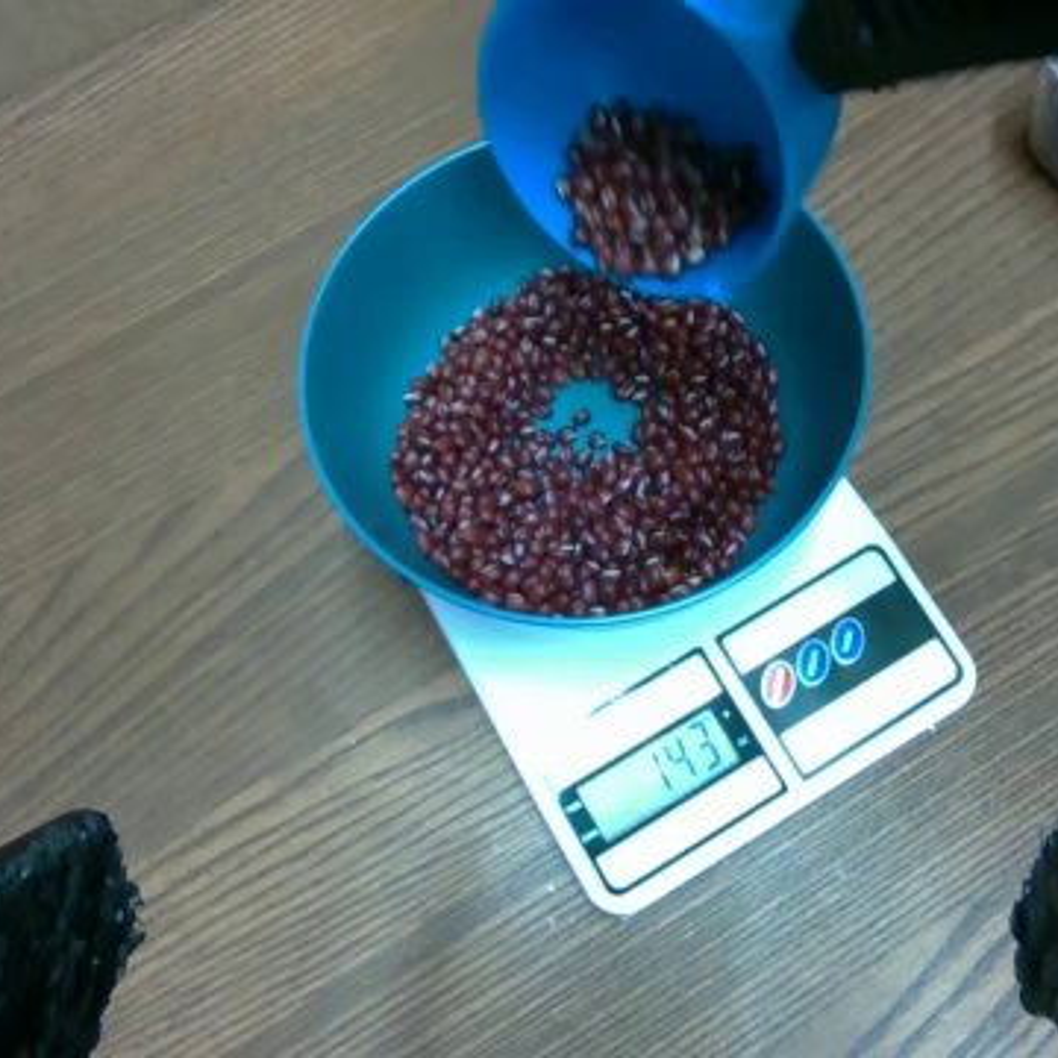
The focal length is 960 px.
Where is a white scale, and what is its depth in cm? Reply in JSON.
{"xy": [686, 721], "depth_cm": 32.2}
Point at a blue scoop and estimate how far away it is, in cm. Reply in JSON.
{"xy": [692, 57], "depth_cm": 21.8}
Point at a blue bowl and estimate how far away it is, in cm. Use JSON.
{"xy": [451, 245], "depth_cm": 32.6}
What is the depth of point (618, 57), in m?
0.23
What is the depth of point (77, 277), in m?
0.42
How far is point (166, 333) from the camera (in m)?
0.41
